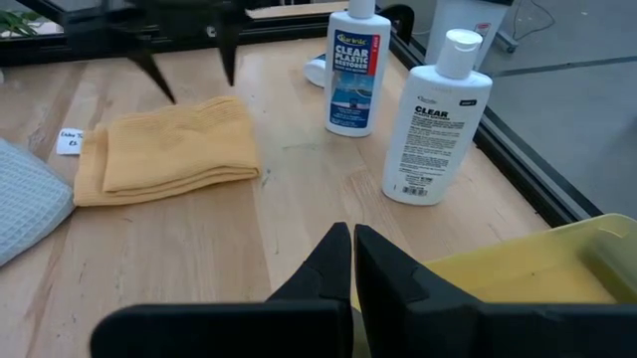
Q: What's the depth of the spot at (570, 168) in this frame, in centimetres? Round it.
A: 165
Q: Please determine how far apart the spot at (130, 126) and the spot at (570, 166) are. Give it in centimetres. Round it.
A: 199
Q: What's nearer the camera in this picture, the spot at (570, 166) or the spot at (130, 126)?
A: spot at (130, 126)
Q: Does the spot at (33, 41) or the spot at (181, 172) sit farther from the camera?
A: spot at (33, 41)
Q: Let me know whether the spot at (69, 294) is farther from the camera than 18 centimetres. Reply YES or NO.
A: YES
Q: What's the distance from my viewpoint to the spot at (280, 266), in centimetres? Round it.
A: 31
